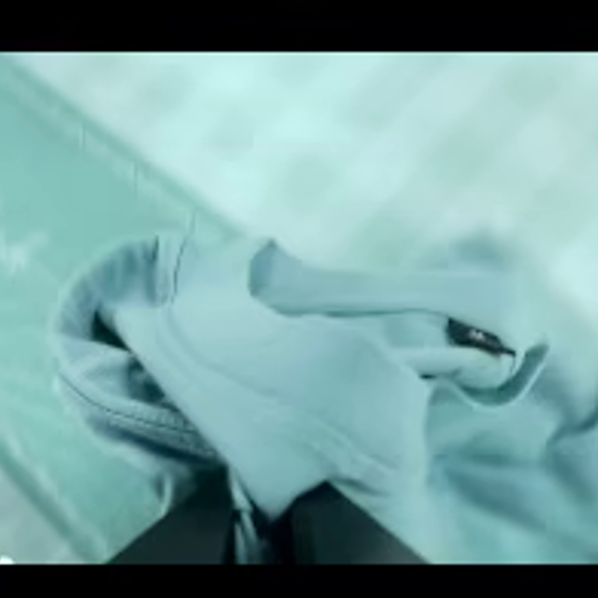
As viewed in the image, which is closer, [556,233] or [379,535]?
[379,535]

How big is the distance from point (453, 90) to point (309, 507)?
1.291ft

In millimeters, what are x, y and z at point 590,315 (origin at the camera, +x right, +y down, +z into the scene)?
(169, 10, 418)

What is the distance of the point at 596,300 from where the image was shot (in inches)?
16.67

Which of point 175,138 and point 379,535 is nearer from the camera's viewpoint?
point 379,535

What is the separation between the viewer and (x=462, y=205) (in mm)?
466

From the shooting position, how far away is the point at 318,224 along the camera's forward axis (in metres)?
0.492

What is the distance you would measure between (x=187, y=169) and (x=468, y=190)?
0.210 meters

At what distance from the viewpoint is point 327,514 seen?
0.154m

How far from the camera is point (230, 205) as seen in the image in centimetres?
51.8

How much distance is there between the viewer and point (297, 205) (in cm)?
50.1

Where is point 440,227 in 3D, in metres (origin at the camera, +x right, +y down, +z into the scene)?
(0.092, -0.046, 0.466)

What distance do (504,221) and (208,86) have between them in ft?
0.825

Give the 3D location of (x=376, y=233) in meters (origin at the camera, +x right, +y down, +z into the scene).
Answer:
(0.052, -0.044, 0.478)

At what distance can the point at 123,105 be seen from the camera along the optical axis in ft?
1.888

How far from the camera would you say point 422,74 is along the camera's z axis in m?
0.500

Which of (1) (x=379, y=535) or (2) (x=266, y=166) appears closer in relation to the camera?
(1) (x=379, y=535)

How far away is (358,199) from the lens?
48.9 cm

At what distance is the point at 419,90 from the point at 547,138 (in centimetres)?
9.3

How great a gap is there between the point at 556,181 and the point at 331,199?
0.473 ft

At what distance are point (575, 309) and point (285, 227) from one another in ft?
0.645
